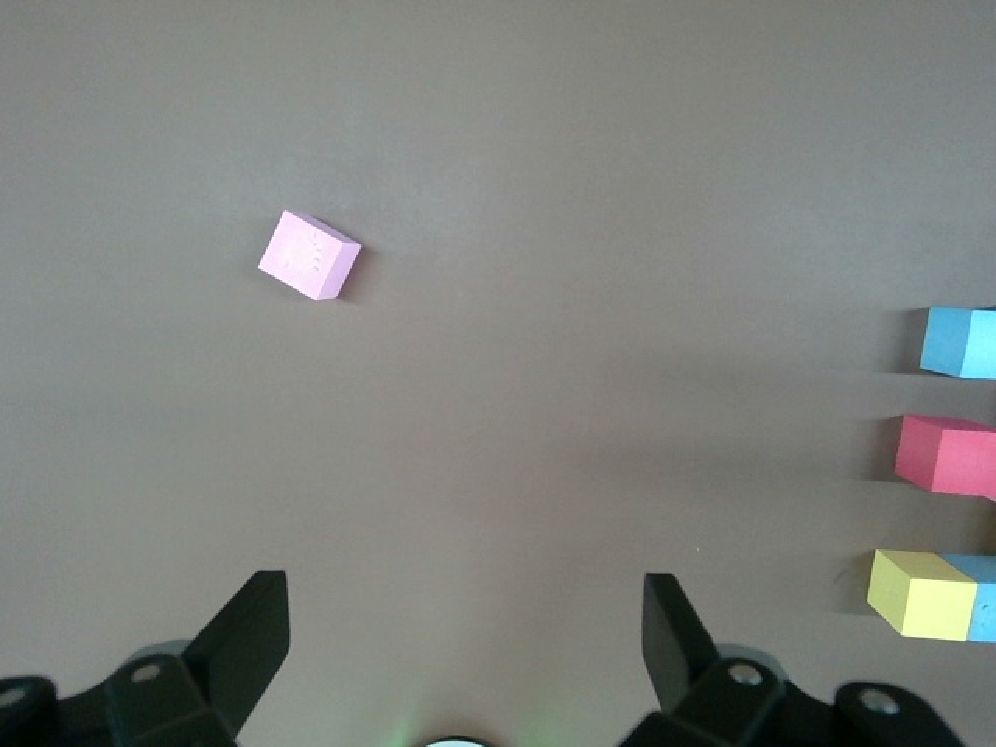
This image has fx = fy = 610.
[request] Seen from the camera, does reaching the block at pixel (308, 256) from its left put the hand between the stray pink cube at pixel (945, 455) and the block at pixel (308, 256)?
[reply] No
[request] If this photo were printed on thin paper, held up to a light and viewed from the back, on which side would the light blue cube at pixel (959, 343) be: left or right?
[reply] Left
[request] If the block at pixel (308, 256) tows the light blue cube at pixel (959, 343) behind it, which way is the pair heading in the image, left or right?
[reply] Left
